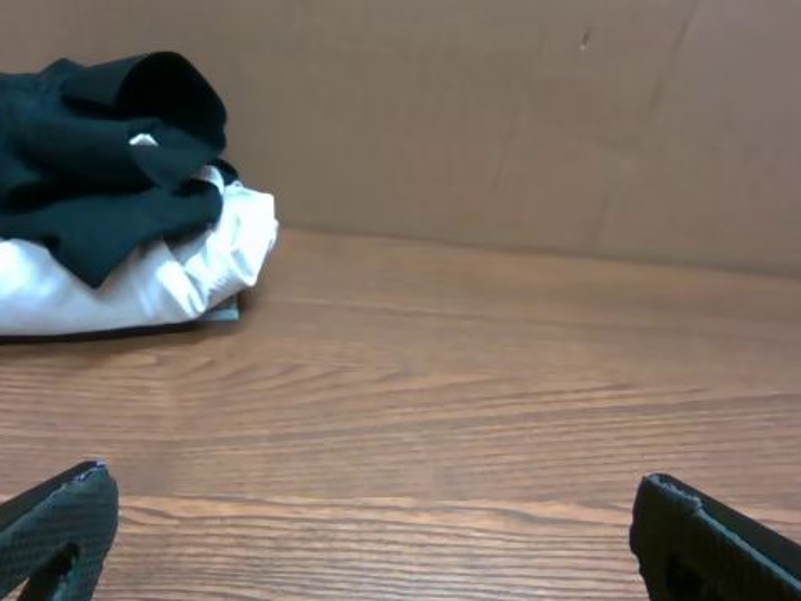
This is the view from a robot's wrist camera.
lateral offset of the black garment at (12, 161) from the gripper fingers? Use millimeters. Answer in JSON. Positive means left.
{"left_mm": 229}
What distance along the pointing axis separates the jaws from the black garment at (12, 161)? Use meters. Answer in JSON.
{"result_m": 0.270}
